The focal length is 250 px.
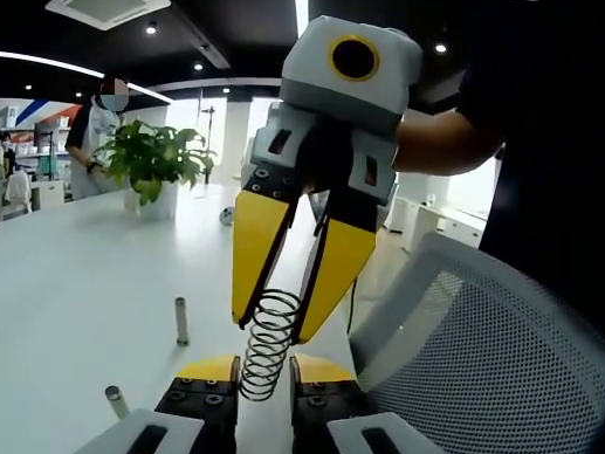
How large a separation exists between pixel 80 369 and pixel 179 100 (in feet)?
20.167

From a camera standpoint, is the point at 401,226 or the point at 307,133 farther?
the point at 401,226

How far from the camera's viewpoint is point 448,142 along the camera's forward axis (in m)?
0.281

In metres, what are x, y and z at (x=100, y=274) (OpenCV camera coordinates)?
(-0.347, 0.078, 0.318)

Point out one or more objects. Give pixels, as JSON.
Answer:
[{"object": "spring", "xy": [266, 343]}, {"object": "table", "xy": [41, 302]}]

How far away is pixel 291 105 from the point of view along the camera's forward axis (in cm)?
14.3

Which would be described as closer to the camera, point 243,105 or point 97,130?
point 97,130

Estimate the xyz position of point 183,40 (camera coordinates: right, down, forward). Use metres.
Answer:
(-1.829, -3.176, 2.896)

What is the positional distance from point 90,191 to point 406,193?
4642 millimetres

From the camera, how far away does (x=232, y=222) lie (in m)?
0.750

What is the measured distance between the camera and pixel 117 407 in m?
0.096

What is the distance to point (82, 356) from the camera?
0.503 feet

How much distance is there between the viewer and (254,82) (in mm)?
4453

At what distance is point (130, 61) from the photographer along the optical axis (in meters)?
3.068

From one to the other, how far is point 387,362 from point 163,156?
0.729 meters

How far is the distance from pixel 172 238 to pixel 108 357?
0.419 meters

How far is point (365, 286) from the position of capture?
228.6 centimetres

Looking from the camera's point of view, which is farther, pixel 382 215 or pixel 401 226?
pixel 401 226
